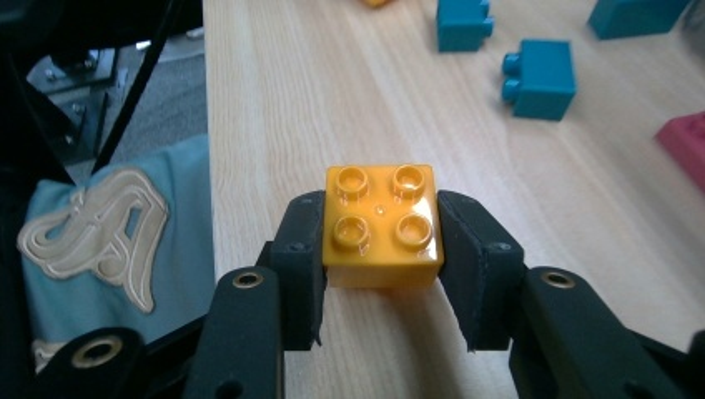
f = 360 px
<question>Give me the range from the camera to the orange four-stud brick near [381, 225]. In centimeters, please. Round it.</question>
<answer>9 centimeters</answer>
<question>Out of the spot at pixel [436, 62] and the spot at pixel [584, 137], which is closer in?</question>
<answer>The spot at pixel [584, 137]</answer>
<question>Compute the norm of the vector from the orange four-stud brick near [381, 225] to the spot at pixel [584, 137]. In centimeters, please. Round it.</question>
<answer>10 centimeters</answer>
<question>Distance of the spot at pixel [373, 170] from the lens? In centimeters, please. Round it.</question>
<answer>9 centimeters</answer>
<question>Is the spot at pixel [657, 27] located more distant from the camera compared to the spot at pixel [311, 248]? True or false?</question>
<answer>True</answer>
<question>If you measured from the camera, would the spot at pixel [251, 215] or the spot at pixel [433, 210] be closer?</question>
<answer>The spot at pixel [433, 210]</answer>
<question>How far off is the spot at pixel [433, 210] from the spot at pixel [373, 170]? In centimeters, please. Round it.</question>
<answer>2 centimeters</answer>
